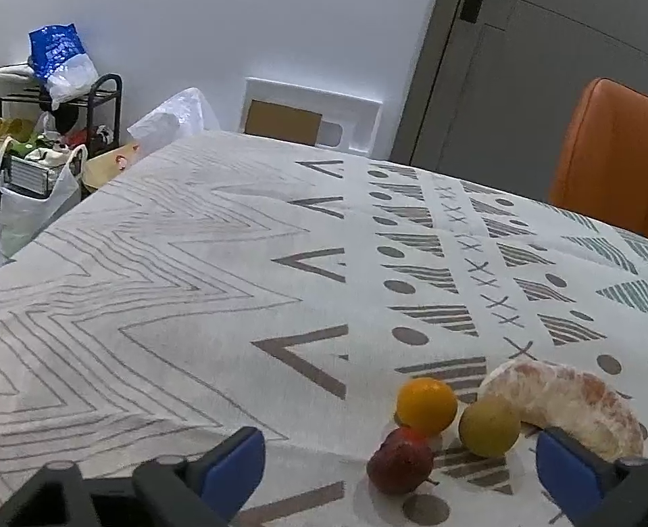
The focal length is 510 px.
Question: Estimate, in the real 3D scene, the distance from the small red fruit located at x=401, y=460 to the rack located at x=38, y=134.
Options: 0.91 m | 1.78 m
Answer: 1.78 m

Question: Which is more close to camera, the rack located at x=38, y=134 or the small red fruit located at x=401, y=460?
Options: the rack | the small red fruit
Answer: the small red fruit

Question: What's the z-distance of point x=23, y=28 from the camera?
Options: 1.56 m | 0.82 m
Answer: 1.56 m

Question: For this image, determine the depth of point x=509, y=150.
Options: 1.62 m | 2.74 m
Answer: 1.62 m

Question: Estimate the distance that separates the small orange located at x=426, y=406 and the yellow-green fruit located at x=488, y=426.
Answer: 0.03 m

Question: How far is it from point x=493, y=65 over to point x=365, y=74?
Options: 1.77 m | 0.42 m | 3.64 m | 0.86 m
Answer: 0.42 m

